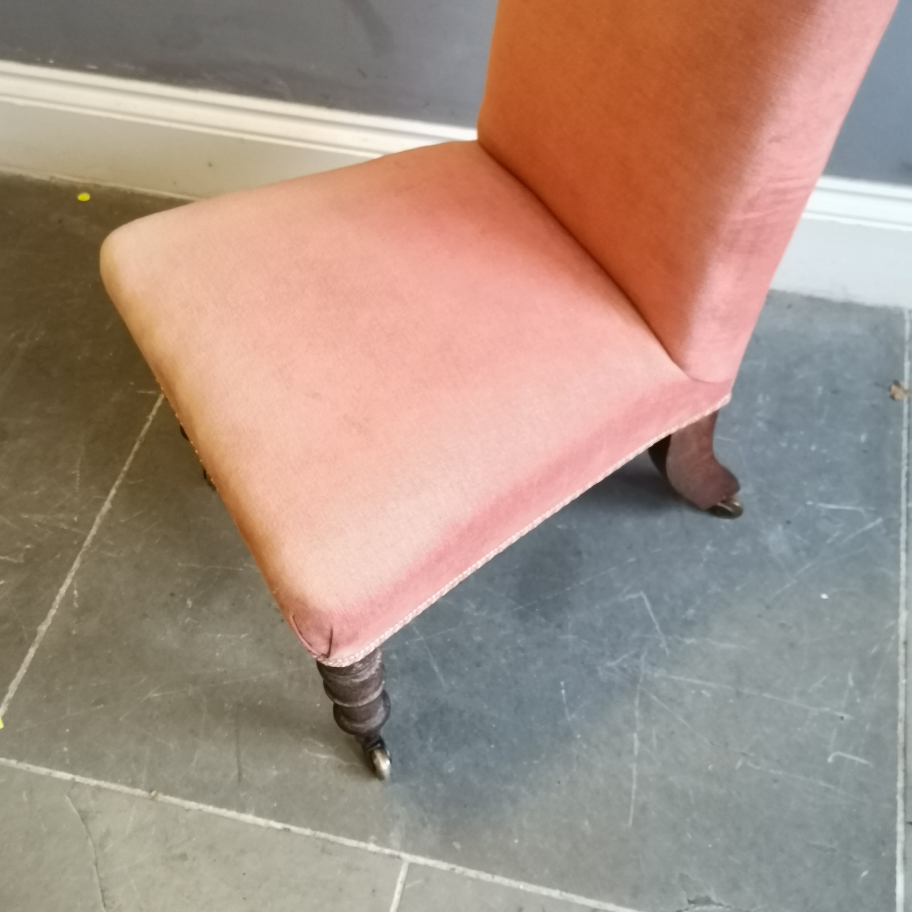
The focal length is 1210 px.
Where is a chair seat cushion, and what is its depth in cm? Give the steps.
Position in the image: (389, 375)
Edges: (120, 311), (722, 402)
Apparent size = √((722 - 120)² + (402 - 311)²) = 609 px
Actual size ≈ 57.0 cm
Distance = focal length · actual size / apparent size = 1210 · 57.0 / 609 = 113.3 cm
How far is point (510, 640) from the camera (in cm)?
144.0
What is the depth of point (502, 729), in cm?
138.3
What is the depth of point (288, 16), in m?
1.62
